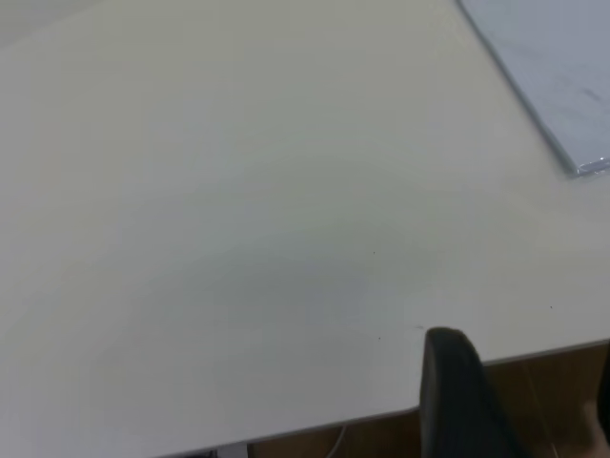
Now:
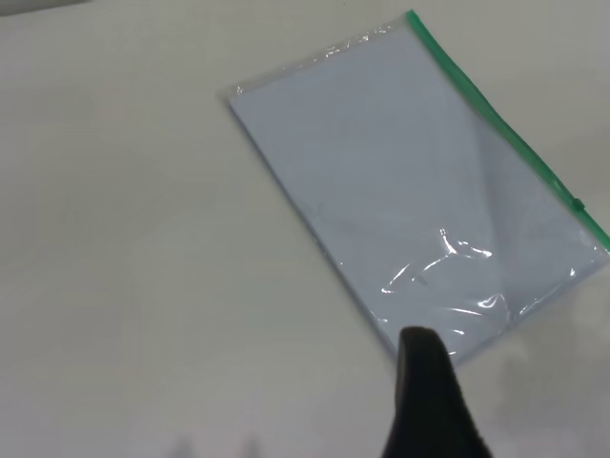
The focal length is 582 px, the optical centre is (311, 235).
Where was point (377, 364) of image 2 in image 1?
[535, 150]
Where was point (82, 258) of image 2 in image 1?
[303, 54]
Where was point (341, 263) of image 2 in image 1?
[511, 71]
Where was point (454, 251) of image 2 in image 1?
out of view
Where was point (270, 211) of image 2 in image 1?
[453, 32]
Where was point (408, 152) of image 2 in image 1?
out of view
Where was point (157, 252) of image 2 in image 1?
[357, 55]
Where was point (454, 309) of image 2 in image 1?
out of view
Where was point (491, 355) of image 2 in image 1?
out of view
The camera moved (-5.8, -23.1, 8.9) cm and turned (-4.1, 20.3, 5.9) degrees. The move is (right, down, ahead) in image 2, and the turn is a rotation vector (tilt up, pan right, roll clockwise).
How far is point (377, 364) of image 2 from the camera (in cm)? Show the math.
Match in image 1: (535, 150)
Lens distortion: small
Without the rotation = (535, 150) rotated by (4.1, -20.3, -5.9) degrees = (309, 102)
Shift in y = 102 - 364 = -262 px
Pixels from centre = 102 - 235 = -133 px
Depth = (focal length * move down - pixels from centre * move ahead) / shift = (582 * (-23.1) - (-133) * 8.9) / (-262) = (-13444.2 - (-1183.7)) / (-262) = -12260.5 / (-262) = 46.8 cm
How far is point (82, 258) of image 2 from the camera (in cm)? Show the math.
Match in image 1: (303, 54)
Lens distortion: small
Without the rotation = (303, 54) rotated by (4.1, -20.3, -5.9) degrees = (60, 4)
Shift in y = 4 - 258 = -254 px
Pixels from centre = 4 - 235 = -231 px
Depth = (focal length * move down - pixels from centre * move ahead) / shift = (582 * (-23.1) - (-231) * 8.9) / (-254) = (-13444.2 - (-2055.9)) / (-254) = -11388.3 / (-254) = 44.8 cm
